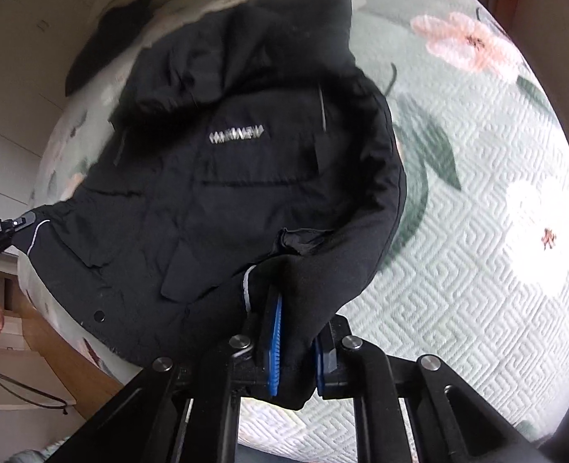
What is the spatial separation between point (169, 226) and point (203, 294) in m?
0.08

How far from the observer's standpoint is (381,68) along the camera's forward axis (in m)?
0.28

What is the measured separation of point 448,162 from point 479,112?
9.5 centimetres

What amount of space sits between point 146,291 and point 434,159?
0.34 meters

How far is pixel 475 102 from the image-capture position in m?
0.22

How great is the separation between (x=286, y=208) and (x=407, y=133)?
16.5cm

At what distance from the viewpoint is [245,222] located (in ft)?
0.77

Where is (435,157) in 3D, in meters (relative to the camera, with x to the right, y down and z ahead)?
(0.164, -0.080, 0.235)

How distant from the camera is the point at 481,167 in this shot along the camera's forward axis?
0.21 metres

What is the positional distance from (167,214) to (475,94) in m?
0.41

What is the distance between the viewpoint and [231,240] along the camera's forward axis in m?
0.23

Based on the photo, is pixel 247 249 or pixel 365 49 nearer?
pixel 247 249

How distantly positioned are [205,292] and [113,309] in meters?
0.12

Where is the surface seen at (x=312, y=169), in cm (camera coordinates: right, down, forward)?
(2.5, -5.5, 22.2)

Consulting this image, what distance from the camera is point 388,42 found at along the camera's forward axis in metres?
0.31

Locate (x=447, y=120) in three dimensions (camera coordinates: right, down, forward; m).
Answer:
(0.186, -0.128, 0.229)

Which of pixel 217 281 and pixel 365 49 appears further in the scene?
pixel 365 49

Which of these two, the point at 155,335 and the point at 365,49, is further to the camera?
the point at 365,49

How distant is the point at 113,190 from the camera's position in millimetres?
270

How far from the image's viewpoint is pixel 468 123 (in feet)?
0.72

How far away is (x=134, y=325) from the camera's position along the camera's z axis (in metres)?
0.22
